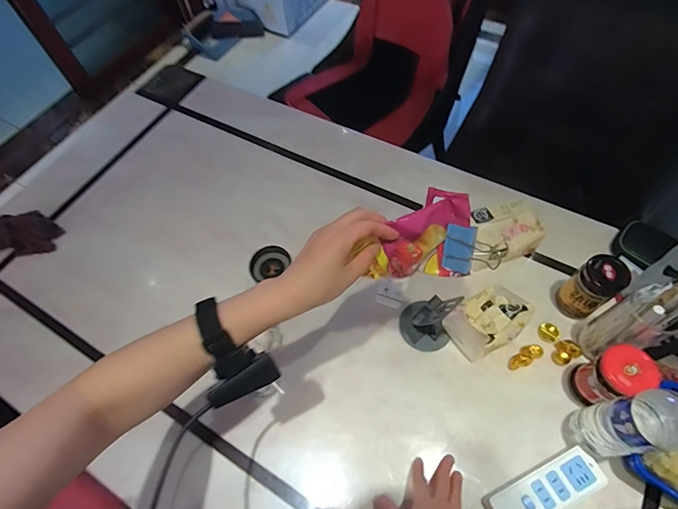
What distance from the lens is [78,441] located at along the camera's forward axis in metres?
0.325

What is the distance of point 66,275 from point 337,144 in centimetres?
63.1

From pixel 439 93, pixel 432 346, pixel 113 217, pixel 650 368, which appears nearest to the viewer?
pixel 650 368

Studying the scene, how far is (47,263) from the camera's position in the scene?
805mm

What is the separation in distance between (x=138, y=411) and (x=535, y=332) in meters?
0.615

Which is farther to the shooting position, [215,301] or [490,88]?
[490,88]

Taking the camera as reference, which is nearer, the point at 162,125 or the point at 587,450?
the point at 587,450

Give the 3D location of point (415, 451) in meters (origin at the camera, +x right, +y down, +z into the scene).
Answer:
(0.116, 0.300, 0.616)

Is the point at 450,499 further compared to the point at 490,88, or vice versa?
the point at 490,88

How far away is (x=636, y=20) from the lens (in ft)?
2.579

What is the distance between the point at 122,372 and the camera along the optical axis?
0.356m

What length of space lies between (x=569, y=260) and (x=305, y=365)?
541 mm

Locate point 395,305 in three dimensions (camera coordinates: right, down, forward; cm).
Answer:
(10.2, 9.1, 72.2)

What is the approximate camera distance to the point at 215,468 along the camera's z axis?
60.9 centimetres

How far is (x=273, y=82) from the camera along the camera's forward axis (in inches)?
104.44

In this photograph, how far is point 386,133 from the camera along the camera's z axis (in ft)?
4.517

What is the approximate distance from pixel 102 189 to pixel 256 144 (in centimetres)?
36.3

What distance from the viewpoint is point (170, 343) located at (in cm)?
37.9

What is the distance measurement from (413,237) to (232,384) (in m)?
0.247

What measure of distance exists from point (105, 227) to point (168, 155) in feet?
0.734

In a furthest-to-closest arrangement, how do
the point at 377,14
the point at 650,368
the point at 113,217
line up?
the point at 377,14 > the point at 113,217 > the point at 650,368

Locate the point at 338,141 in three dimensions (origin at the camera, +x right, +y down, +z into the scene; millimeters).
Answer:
(-2, -259, 922)

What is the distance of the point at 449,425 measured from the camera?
631 mm
